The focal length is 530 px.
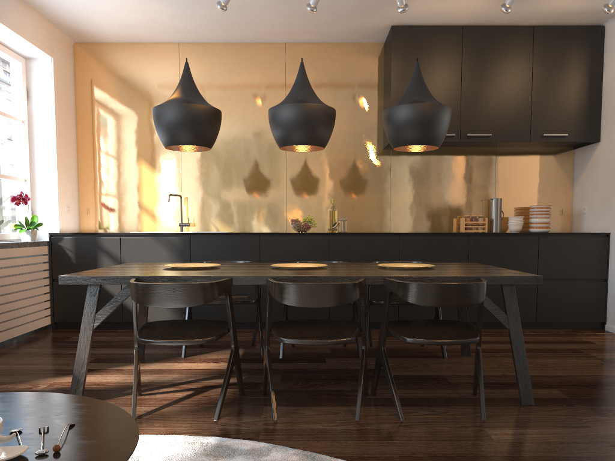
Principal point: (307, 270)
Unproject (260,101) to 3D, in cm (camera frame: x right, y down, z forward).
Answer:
(-48, -172, 538)

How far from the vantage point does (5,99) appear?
46659mm

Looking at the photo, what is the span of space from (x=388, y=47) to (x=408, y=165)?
1140 millimetres

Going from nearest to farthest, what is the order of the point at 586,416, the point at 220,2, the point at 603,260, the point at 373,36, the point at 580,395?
the point at 586,416 → the point at 580,395 → the point at 220,2 → the point at 603,260 → the point at 373,36

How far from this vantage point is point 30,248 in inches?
177

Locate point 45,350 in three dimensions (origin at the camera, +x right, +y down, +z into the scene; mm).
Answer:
(-1980, 609, 4021)

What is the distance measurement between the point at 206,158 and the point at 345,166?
142 centimetres

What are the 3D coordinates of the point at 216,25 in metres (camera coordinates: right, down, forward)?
(-0.84, -2.25, 4.89)

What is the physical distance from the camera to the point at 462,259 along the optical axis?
480cm

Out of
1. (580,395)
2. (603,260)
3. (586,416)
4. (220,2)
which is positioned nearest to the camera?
(586,416)

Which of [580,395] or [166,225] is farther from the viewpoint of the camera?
[166,225]

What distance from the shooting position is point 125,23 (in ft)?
15.9

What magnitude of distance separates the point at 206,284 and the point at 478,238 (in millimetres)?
3071

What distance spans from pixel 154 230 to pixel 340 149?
2.08m

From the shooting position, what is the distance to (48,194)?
4.98m

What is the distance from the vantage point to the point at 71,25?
488 cm

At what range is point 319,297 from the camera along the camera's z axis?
2.47 meters

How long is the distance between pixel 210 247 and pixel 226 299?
2.18m

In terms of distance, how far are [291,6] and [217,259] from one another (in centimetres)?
225

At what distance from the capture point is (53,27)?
4.91 meters

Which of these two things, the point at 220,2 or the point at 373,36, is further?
the point at 373,36

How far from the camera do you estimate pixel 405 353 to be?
393cm

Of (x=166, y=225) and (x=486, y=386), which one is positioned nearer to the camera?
(x=486, y=386)
